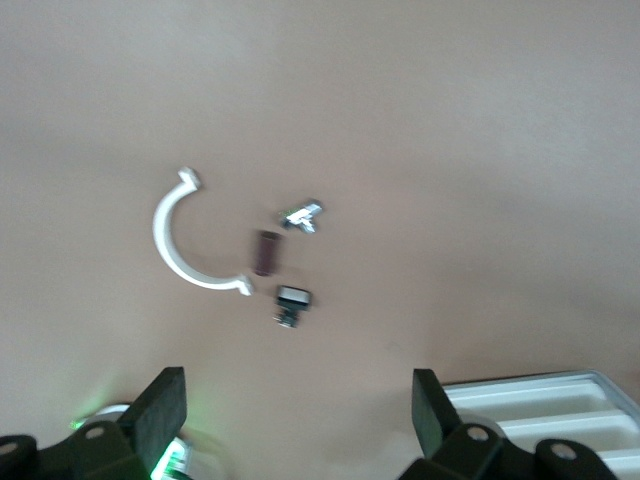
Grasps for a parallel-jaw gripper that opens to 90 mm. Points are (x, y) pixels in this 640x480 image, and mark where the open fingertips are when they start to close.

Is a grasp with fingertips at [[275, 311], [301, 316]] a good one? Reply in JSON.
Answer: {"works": true}

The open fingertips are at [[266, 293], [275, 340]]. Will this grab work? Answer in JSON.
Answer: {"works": false, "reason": "misses"}

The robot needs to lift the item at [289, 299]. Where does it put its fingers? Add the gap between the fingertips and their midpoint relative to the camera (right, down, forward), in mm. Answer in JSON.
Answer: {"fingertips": [[284, 281], [295, 329]], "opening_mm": 86, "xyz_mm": [-51, 96, 602]}

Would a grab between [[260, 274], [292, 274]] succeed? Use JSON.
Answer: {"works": false, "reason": "slips"}

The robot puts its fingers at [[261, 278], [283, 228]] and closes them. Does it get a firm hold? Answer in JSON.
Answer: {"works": true}

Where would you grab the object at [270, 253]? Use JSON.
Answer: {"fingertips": [[252, 249], [283, 255]]}

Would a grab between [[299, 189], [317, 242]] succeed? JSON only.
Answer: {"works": true}

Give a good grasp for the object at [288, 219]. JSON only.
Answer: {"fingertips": [[294, 201], [312, 237]]}

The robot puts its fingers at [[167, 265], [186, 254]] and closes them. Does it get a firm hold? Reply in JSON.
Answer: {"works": true}

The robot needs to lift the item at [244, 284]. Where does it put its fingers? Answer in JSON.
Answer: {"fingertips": [[147, 235], [182, 222]]}

